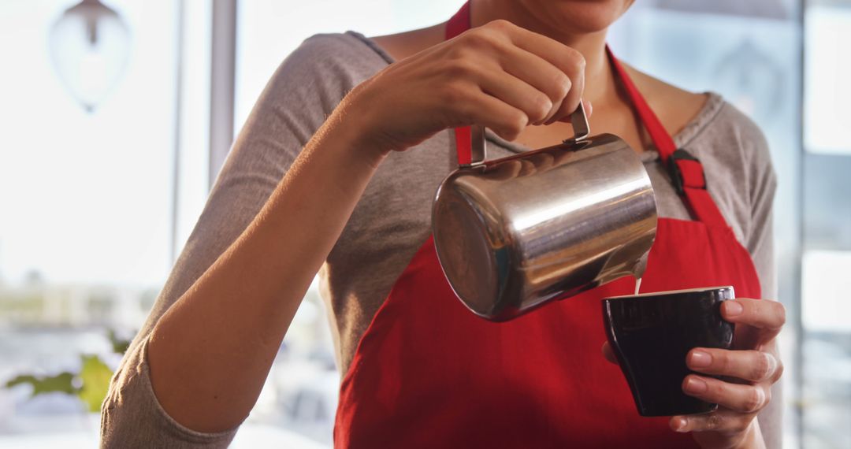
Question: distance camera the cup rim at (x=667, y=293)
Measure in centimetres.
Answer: 67.8 cm, roughly.

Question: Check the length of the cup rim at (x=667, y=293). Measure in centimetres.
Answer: It comes to about 6.8 cm.

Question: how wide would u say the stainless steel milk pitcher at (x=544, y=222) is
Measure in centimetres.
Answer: Around 9.3 cm across.

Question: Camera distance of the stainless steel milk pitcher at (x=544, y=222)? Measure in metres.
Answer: 0.633 m.

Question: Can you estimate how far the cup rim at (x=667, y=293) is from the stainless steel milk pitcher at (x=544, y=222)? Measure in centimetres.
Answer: 9.0 cm or so.

